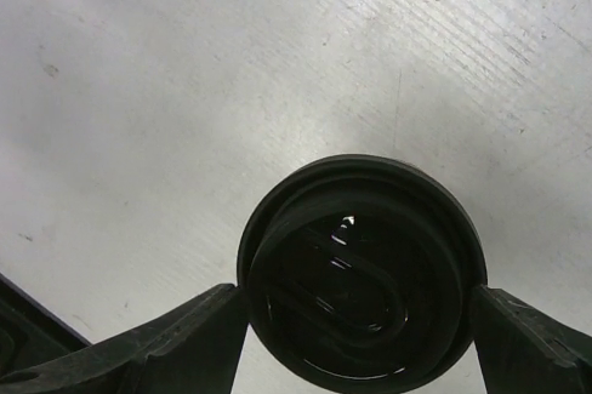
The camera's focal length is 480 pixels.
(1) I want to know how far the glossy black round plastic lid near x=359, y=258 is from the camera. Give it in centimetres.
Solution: 15.2 cm.
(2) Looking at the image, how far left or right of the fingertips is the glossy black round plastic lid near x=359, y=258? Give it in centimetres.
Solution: Right: 0.3 cm.
